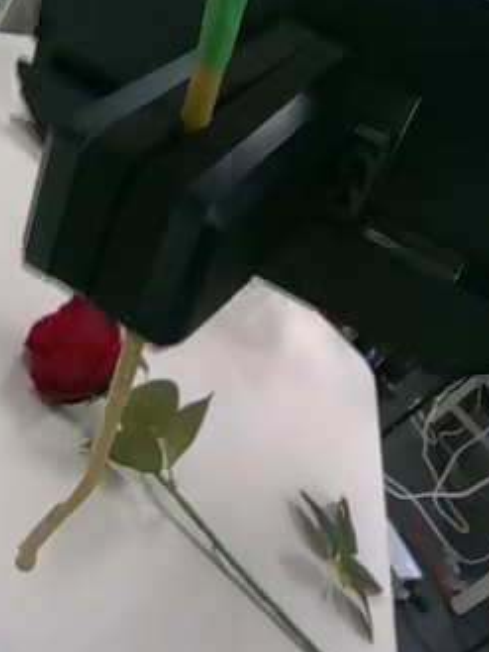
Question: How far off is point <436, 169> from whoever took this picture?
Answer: 0.4 feet

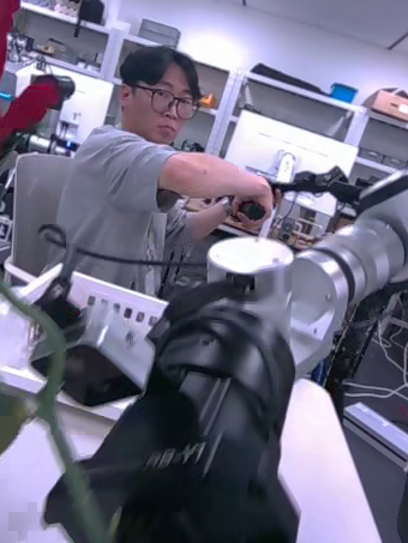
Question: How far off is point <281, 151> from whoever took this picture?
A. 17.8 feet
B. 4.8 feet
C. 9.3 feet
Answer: C

